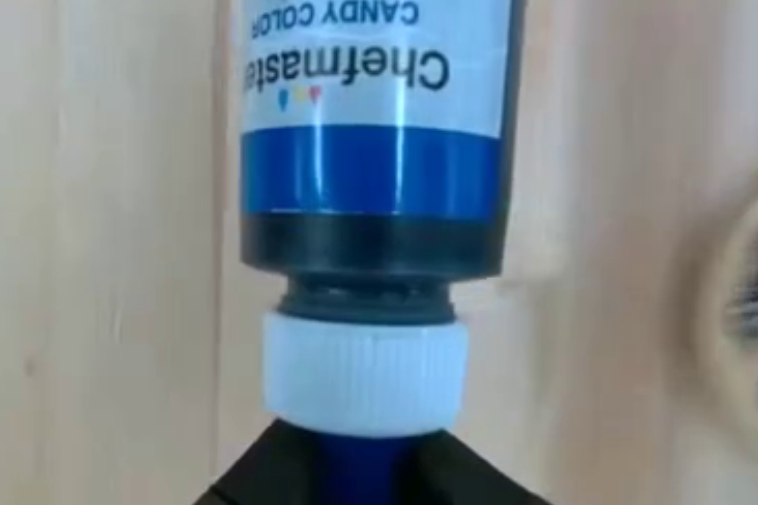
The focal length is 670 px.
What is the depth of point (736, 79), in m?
0.171
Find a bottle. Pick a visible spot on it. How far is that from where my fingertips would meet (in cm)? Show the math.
Where the fingertips would meet: at (352, 437), depth: about 10.9 cm
Bottle: at (382, 27), depth: about 7.5 cm
Ahead = object depth - fingertip depth = 7.5 - 10.9 = -3.4 cm
Right of the fingertips: about 0.0 cm
Down from the fingertips: about -5.2 cm
Distance = sqrt(ahead^2 + right^2 + down^2) = sqrt((-3.4)^2 + 0.0^2 + (-5.2)^2) = 6.2 cm
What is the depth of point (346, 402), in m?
0.084
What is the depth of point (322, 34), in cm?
7.7
